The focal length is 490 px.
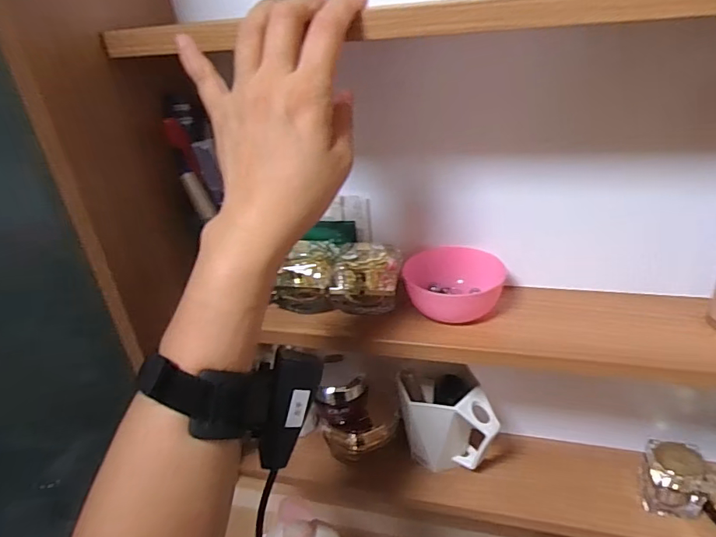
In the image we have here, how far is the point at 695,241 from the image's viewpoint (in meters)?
0.389

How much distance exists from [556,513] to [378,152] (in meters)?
0.402

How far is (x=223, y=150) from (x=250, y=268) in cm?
8.3

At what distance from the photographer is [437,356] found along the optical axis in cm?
44.4

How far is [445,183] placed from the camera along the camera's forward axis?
0.441 meters

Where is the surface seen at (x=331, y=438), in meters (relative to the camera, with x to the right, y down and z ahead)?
(-0.030, 0.189, 0.541)

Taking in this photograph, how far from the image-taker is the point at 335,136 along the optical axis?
0.287m

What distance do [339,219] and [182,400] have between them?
251 mm

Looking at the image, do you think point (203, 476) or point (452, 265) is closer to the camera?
point (203, 476)

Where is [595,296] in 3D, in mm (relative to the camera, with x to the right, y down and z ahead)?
(206, 25, 423)

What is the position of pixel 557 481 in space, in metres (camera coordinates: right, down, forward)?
(0.211, 0.226, 0.514)

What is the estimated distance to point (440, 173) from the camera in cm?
44.0

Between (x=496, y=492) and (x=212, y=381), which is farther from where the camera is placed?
(x=496, y=492)

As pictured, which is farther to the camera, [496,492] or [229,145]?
[496,492]

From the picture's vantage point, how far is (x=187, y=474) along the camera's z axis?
0.255m

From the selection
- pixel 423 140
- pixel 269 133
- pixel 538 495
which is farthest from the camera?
pixel 538 495

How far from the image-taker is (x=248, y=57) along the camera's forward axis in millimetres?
291

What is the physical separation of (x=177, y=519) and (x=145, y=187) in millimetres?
262

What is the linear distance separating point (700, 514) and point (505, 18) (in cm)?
47.4

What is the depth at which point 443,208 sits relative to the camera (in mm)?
450

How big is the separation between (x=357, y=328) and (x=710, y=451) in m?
0.383

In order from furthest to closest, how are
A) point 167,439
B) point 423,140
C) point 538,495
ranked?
point 538,495 → point 423,140 → point 167,439

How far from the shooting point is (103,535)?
9.67 inches
